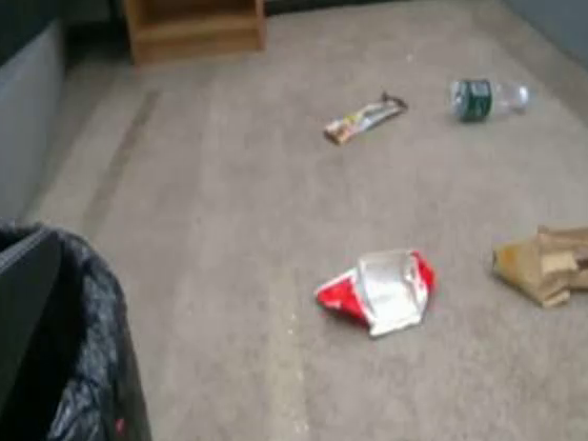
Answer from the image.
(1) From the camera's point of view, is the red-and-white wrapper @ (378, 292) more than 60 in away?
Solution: no
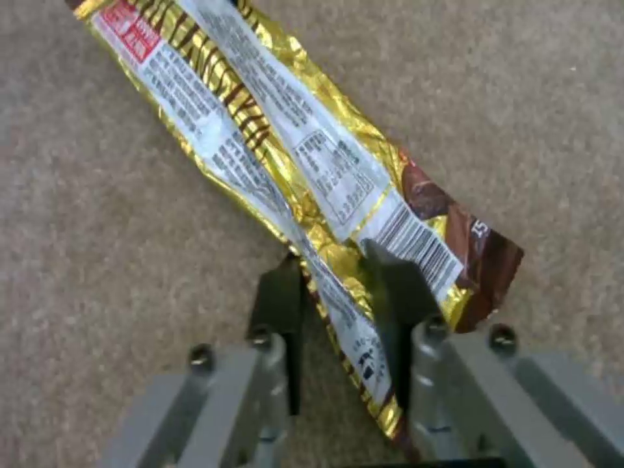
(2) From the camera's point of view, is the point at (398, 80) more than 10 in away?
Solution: no
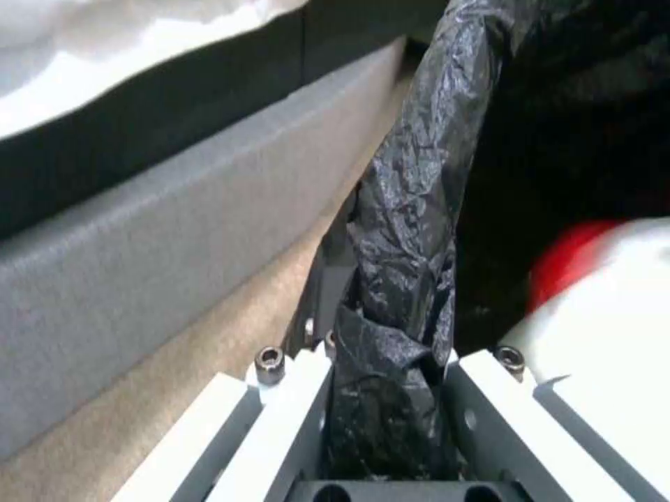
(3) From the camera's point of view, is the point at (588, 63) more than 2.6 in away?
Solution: yes
